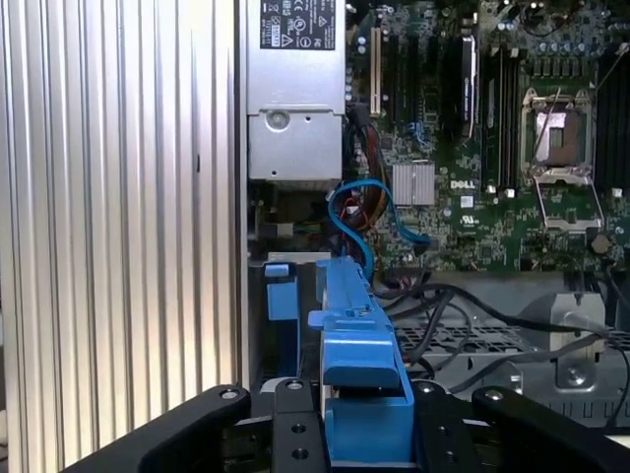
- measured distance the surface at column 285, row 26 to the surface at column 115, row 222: 28.2 cm
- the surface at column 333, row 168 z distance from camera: 26.4 cm
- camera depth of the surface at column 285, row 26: 25.5 cm
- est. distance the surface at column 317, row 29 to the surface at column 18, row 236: 38.7 cm
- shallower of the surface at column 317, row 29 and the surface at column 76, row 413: The surface at column 317, row 29
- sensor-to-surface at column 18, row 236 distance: 41.9 cm
